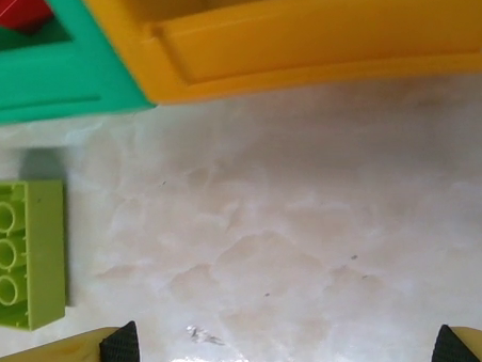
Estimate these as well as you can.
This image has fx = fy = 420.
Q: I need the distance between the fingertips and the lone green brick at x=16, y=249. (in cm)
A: The gap between the jaw tips and the lone green brick at x=16, y=249 is about 14.2 cm.
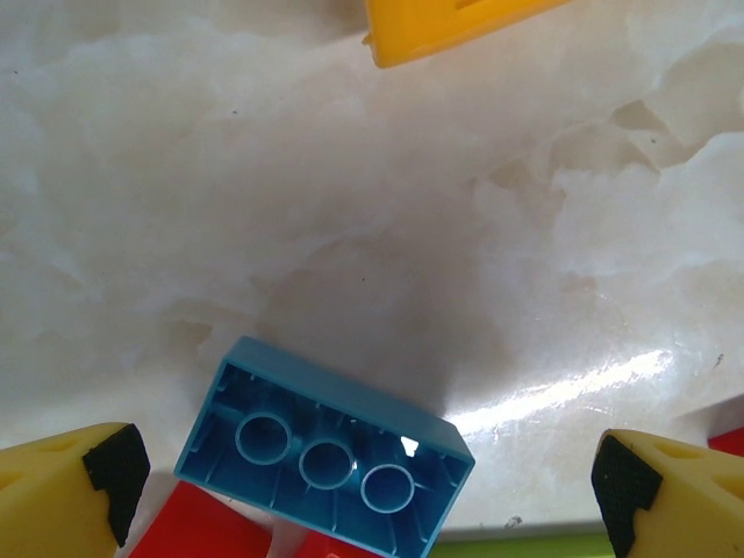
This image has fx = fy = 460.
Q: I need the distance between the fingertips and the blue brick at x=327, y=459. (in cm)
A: The gap between the jaw tips and the blue brick at x=327, y=459 is about 2.3 cm.
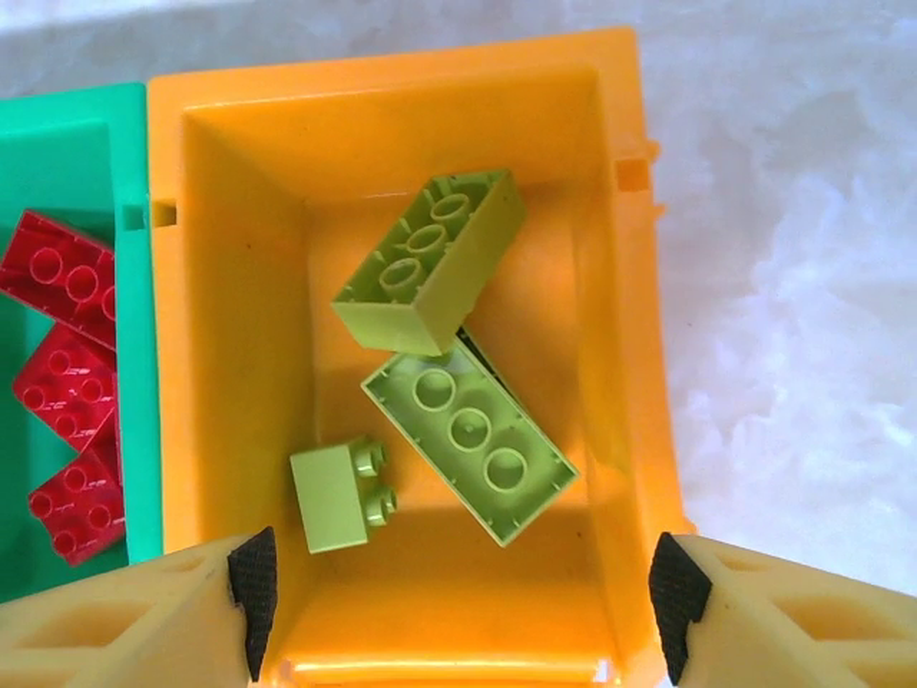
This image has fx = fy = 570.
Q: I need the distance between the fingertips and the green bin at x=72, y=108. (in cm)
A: The gap between the jaw tips and the green bin at x=72, y=108 is about 14.9 cm.
